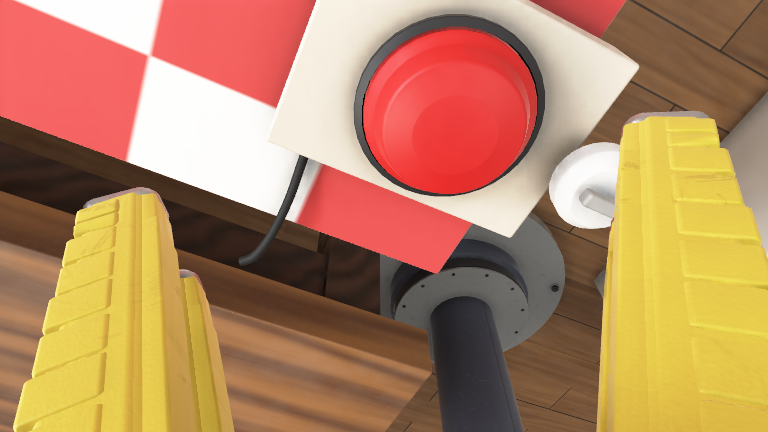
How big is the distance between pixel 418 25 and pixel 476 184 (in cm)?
8.0

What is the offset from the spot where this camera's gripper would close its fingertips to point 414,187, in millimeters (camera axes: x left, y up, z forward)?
(-14, 15, 125)

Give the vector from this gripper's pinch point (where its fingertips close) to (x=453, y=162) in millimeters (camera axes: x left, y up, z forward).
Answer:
(-31, 26, 94)

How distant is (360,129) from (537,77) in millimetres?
89

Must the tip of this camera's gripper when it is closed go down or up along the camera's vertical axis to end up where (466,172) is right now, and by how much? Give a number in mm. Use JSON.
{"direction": "up", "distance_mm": 21}

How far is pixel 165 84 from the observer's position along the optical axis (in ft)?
0.96

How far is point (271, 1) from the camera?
0.27 metres

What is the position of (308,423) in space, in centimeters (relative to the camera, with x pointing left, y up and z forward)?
(7.2, -19.7, 47.9)

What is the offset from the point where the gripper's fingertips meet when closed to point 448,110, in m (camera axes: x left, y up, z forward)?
(-0.026, 0.047, 0.079)

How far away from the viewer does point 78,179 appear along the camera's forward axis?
1.538 ft

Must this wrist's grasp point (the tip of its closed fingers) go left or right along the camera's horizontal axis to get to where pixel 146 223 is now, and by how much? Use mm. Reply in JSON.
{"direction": "left", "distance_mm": 60}

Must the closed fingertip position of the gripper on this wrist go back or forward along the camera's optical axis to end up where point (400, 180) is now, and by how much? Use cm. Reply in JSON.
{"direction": "forward", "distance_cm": 12.2}

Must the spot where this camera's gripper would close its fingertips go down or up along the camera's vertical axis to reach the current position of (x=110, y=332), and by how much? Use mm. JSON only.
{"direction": "down", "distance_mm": 21}

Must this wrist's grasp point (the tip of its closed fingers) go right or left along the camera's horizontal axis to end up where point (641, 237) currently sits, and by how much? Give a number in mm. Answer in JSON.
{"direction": "right", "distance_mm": 44}

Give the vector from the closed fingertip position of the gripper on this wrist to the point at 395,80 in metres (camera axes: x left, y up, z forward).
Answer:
(-0.003, 0.061, 0.082)

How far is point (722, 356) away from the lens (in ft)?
0.22

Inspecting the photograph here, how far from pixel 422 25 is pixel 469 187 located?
8.0 cm

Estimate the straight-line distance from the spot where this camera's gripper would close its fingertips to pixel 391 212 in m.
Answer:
0.20

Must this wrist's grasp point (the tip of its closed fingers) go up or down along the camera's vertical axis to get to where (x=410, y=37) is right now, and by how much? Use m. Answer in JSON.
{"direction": "up", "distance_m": 0.081}

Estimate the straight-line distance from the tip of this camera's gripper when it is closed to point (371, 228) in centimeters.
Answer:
20.6
